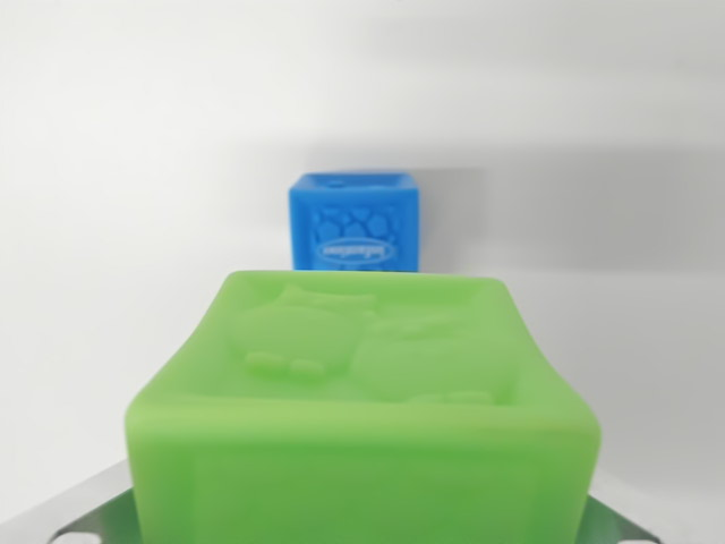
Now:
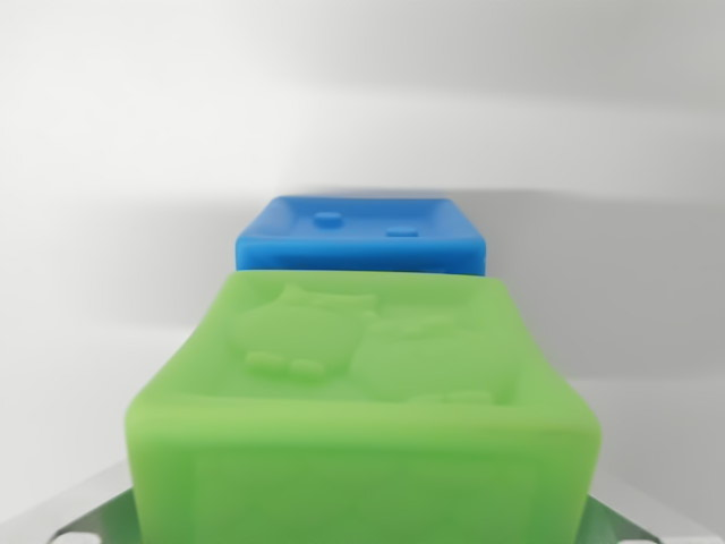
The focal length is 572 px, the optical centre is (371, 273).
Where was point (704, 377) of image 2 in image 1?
[571, 284]
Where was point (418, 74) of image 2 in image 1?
[388, 99]
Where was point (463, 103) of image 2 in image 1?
[415, 116]
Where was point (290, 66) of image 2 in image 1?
[313, 95]
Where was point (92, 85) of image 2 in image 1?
[196, 108]
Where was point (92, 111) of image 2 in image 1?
[196, 123]
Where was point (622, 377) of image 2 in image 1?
[520, 285]
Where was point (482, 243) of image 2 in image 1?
[417, 190]
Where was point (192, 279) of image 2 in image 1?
[253, 225]
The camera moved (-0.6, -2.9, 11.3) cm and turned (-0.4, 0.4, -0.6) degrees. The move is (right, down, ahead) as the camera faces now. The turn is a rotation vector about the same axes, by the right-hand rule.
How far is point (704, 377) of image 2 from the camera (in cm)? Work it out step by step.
Match in image 1: (571, 284)
Lens distortion: small
Without the rotation = (571, 284) rotated by (0.4, -0.4, 0.6) degrees = (566, 282)
Disparity in x = 566 - 704 = -138 px
Pixels from centre = 566 - 371 = 195 px
Depth = (focal length · move right - pixels from centre · move ahead) / disparity = (572 · (-0.6) - 195 · 11.3) / (-138) = (-343.2 - 2203.5) / (-138) = -2546.7 / (-138) = 18.5 cm
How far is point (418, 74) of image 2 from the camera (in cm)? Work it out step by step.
Match in image 1: (388, 99)
Lens distortion: small
Without the rotation = (388, 99) rotated by (0.4, -0.4, 0.6) degrees = (386, 95)
Disparity in x = 386 - 418 = -32 px
Pixels from centre = 386 - 371 = 15 px
Depth = (focal length · move right - pixels from centre · move ahead) / disparity = (572 · (-0.6) - 15 · 11.3) / (-32) = (-343.2 - 169.5) / (-32) = -512.7 / (-32) = 16.0 cm
